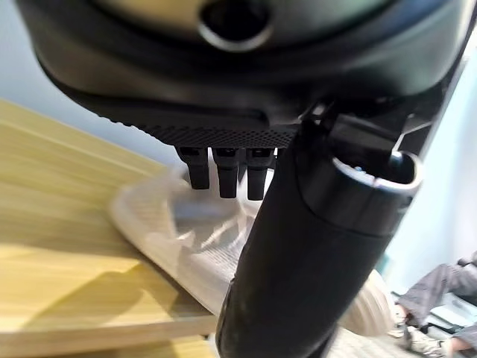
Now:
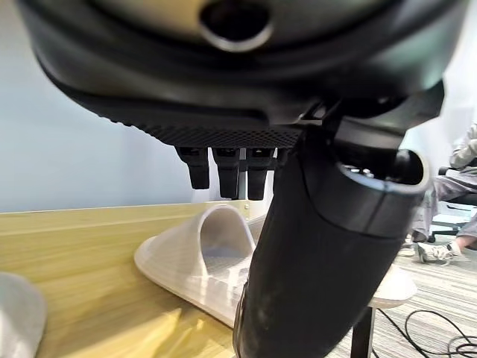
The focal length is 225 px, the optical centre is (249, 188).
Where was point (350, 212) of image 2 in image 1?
on the gripper
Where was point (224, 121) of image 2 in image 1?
on the gripper
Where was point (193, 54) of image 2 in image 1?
on the gripper
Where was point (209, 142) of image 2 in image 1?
on the gripper
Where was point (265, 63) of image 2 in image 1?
on the gripper
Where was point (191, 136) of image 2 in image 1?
on the gripper
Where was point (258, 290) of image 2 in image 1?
on the gripper
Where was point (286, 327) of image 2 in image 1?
on the gripper
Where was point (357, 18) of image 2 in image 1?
on the gripper
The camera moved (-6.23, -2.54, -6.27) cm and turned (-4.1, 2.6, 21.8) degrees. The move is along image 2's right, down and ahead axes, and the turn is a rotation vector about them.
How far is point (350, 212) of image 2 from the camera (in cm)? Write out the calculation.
Match in image 1: it moves with the camera, so can't triangulate
Depth: about 5.7 cm
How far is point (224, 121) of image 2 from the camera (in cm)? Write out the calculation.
Match in image 1: it moves with the camera, so can't triangulate
Depth: about 5.8 cm
